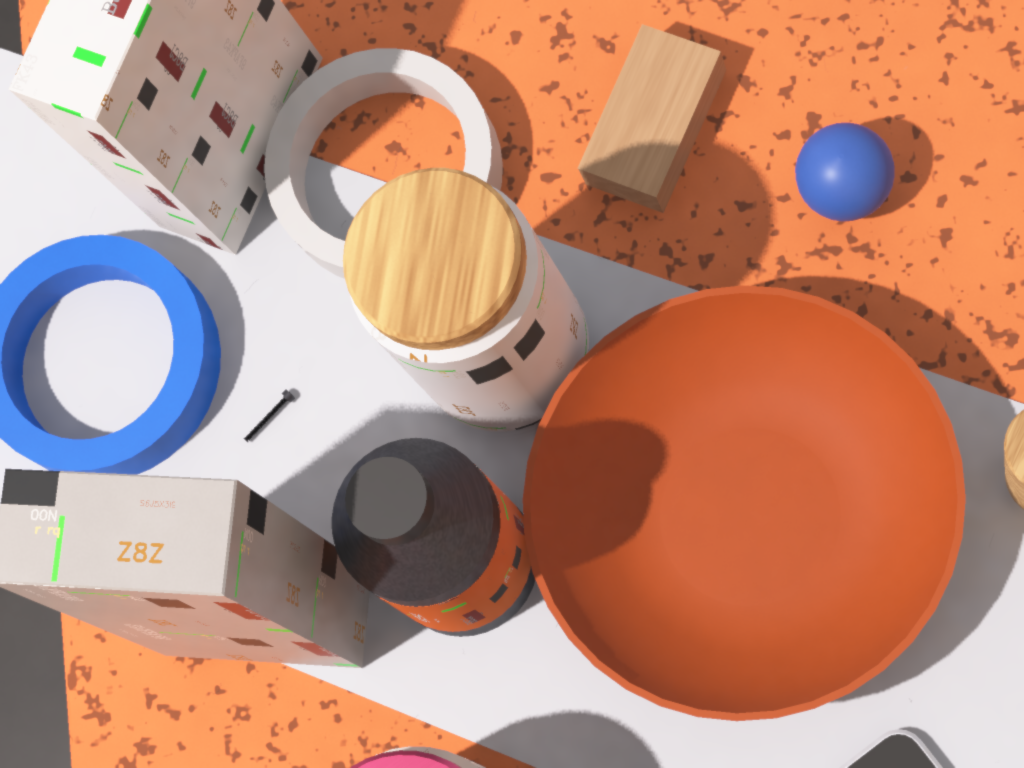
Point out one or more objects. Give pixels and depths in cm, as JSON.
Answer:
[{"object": "box", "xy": [180, 566], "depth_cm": 84.9}]

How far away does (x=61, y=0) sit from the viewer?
0.927 m

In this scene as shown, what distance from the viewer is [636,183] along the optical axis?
1.028 meters

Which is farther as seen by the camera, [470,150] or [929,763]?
[470,150]

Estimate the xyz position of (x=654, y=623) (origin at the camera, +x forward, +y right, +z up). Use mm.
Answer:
(992, 56, -95)

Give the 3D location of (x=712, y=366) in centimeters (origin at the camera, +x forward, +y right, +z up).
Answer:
(101.0, 8.1, 0.7)

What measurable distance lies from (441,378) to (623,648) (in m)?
0.131

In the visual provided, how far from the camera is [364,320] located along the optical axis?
0.928m

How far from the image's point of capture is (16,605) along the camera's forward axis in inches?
72.00

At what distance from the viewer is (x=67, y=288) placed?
3.552 ft

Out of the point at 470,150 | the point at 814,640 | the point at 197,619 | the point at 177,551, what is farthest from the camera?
the point at 470,150

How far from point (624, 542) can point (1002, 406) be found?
160 millimetres

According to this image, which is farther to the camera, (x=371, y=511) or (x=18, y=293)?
(x=18, y=293)

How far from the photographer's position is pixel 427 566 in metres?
0.918

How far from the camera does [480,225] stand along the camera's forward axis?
90.8 cm

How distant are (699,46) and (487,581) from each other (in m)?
0.246

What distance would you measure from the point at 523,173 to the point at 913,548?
0.762 ft

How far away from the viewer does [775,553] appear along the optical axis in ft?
3.270
